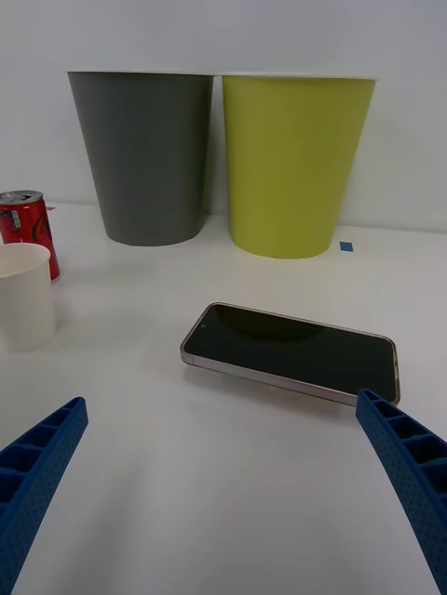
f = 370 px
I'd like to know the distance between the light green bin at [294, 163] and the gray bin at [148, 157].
0.190 meters
